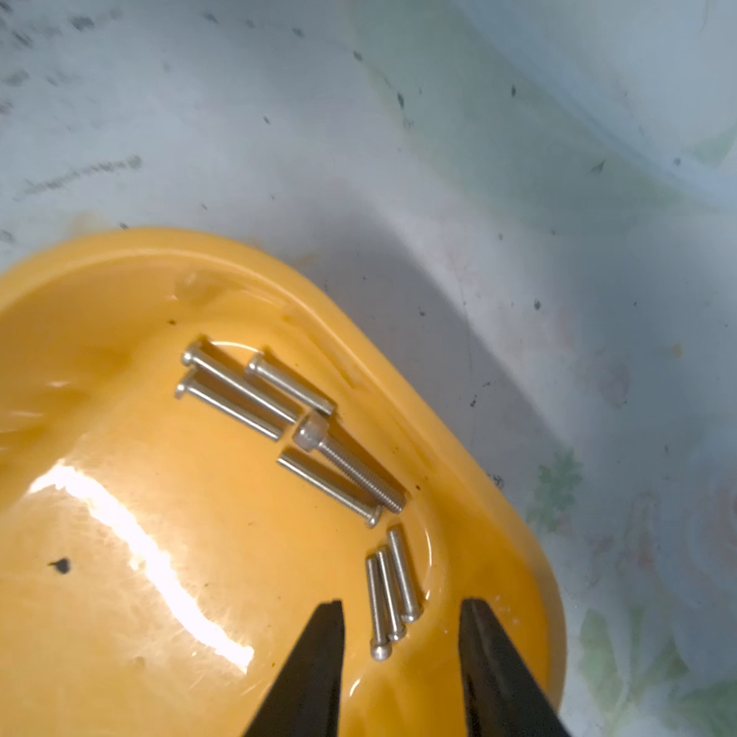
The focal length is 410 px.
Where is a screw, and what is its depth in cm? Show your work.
Location: (313, 438)
Endpoints: (301, 424), (404, 497)
Size in pixels = √((404 − 301)² + (497 − 424)²) = 126 px
Actual size ≈ 4.8 cm
Depth = focal length × actual size ÷ size in pixels = 410 × 4.8 ÷ 126 = 15.6 cm
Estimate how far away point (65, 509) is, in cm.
14.0
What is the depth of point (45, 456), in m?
0.138
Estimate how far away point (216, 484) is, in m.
0.149
